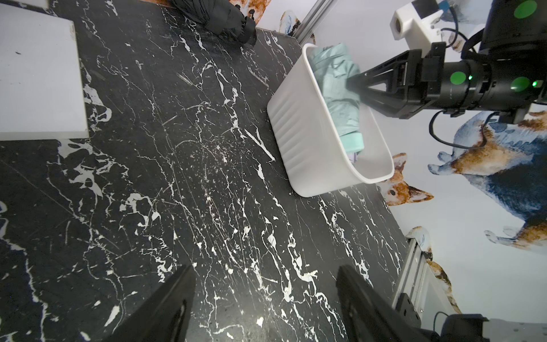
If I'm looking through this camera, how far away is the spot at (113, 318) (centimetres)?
18.0 centimetres or so.

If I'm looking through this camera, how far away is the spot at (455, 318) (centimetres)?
34.2 centimetres or so.

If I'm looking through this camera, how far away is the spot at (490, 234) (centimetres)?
46.9 centimetres or so.

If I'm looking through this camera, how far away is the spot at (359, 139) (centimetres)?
30.1 centimetres or so.

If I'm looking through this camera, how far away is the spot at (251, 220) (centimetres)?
29.6 centimetres or so.

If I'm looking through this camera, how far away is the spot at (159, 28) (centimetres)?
32.9 centimetres or so.

